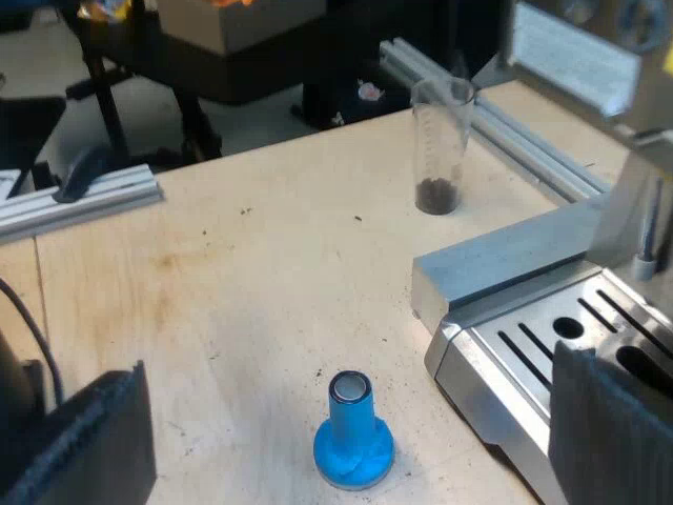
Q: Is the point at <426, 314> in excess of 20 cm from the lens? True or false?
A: True
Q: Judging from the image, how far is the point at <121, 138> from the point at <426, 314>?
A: 164.6 cm
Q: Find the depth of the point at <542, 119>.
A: 70.9 cm
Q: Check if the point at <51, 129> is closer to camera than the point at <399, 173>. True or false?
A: False
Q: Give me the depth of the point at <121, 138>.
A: 190.1 cm
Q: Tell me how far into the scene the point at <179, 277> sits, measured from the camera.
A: 54.1 cm
